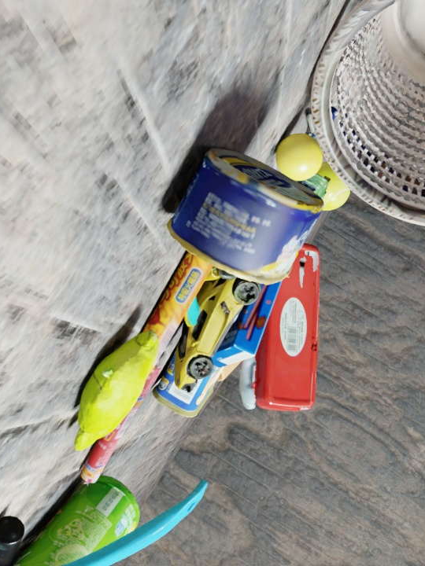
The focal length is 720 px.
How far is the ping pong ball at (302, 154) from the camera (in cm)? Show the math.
Edge pixels: (275, 157), (323, 157)
Actual span ≈ 4.1 cm
Apparent span = 323 − 275 = 48 px
Distance from the camera = focal length × actual span ÷ apparent span = 720 × 4.1 ÷ 48 = 61.5 cm
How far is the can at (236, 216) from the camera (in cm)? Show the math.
Edge pixels: (187, 188), (301, 248)
Actual span ≈ 7.6 cm
Apparent span = √((301 − 187)² + (248 − 188)²) = 129 px
Distance from the camera = focal length × actual span ÷ apparent span = 720 × 7.6 ÷ 129 = 42.4 cm
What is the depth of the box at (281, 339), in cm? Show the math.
Edge pixels: (305, 244), (292, 410)
Actual span ≈ 20.0 cm
Apparent span = √((305 − 292)² + (410 − 244)²) = 167 px
Distance from the camera = focal length × actual span ÷ apparent span = 720 × 20.0 ÷ 167 = 86.2 cm
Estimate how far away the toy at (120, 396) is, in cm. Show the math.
Edge pixels: (148, 330), (77, 450)
Actual span ≈ 9.6 cm
Apparent span = √((148 − 77)² + (450 − 330)²) = 139 px
Distance from the camera = focal length × actual span ÷ apparent span = 720 × 9.6 ÷ 139 = 49.7 cm
